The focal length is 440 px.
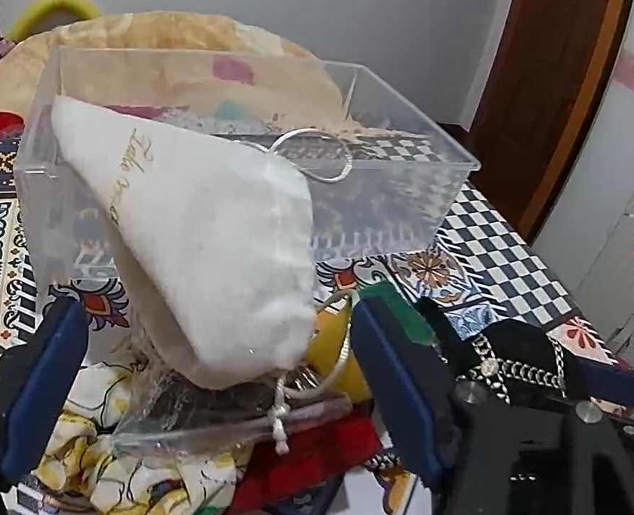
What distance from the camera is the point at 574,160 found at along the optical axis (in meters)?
1.302

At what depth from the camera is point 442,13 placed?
1916mm

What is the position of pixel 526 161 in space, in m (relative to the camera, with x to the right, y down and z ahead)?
(1.101, -0.438, 2.061)

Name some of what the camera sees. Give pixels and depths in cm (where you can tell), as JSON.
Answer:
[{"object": "silver ring", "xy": [314, 156]}, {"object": "clear plastic box", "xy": [400, 171]}, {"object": "floral scrunchie", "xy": [149, 486], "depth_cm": 12.4}, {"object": "white drawstring pouch", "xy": [199, 242], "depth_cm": 12.6}, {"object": "clear packet", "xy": [221, 414]}]

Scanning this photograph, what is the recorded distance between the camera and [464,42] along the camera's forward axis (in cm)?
209.9

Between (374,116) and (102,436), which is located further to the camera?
(374,116)

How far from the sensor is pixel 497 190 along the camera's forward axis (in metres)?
2.258

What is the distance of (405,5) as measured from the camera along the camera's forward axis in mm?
1792

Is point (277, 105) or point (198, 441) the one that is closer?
point (198, 441)

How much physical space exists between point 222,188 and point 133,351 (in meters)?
0.096

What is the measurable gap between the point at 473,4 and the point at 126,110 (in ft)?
7.475

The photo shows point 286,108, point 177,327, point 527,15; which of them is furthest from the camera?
point 527,15

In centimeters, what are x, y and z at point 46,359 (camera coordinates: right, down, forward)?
(-5.3, 2.3, 7.7)

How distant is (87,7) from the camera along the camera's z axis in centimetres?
119.2

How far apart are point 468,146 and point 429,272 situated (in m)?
2.388

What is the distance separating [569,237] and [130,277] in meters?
1.544

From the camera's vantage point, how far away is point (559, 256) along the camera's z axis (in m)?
1.400

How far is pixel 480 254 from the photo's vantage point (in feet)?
1.084
